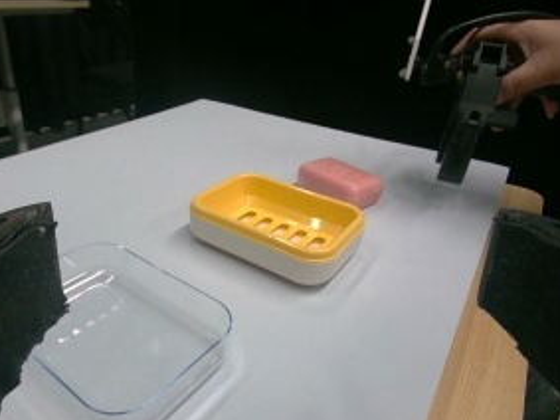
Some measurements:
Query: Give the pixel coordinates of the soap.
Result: [339, 179]
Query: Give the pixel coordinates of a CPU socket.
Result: no CPU socket in this image
